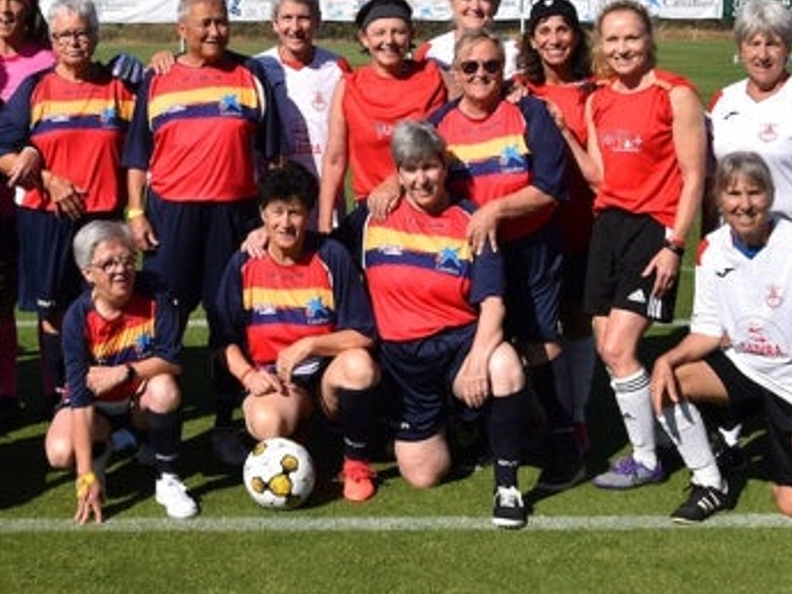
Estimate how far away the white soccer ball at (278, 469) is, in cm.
489.8
